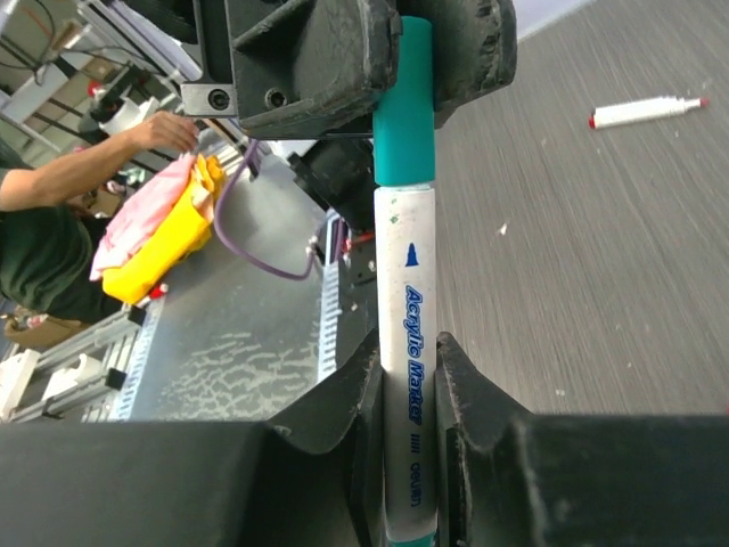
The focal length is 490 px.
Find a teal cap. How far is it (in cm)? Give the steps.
Position in the image: (403, 114)
Opposite edges: (379, 102), (432, 101)
Span in the image = √((432 − 379)² + (102 − 101)²) = 53 px
True span ≈ 1.0 cm
Distance from the camera = focal length × true span ÷ span in the image = 490 × 1.0 ÷ 53 = 9.2 cm
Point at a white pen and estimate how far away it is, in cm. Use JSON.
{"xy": [408, 320], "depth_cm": 10.5}
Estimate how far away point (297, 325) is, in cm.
60.5
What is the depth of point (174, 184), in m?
0.87
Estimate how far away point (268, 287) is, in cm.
67.9
